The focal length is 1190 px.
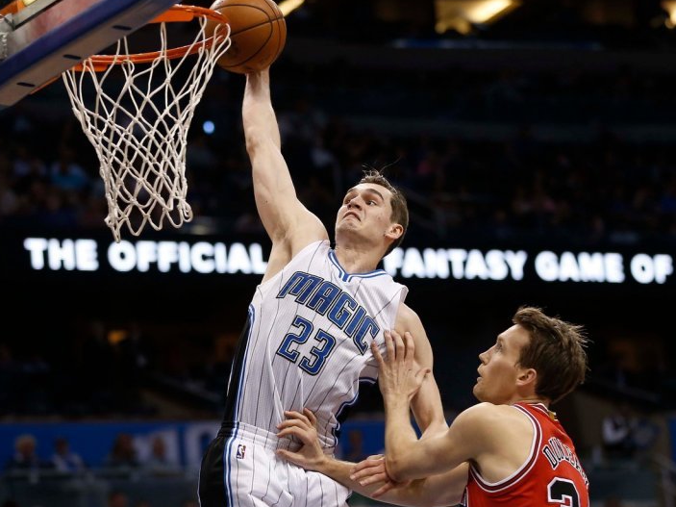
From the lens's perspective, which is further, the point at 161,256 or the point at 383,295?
the point at 161,256

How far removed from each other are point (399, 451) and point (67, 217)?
10646mm

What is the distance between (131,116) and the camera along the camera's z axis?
5026mm

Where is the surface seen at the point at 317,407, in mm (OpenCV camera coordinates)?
(-80, 611, 4713)

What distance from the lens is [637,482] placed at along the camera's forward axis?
44.4ft

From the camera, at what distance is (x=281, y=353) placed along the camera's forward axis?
15.3ft

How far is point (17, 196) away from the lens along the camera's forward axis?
584 inches

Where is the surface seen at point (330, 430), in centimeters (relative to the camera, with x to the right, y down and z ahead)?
(-3, 72, 482)

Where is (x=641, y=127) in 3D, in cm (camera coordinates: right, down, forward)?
(537, -223, 2096)

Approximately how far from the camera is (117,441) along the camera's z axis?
1283 cm

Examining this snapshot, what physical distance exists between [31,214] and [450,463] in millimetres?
11028

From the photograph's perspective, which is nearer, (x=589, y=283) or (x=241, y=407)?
(x=241, y=407)

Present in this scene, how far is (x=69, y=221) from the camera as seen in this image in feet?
47.8

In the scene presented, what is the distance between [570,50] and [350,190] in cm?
1915

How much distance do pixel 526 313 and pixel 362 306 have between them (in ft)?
2.19

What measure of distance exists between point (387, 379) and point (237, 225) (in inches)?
426

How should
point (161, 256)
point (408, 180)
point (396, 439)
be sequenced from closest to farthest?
point (396, 439) < point (161, 256) < point (408, 180)

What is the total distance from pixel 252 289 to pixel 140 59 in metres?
11.0

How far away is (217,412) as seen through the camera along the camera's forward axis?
1448cm

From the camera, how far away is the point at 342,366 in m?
4.70

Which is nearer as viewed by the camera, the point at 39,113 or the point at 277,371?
the point at 277,371

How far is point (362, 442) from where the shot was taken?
549 inches

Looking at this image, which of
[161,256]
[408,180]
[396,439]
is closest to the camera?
[396,439]
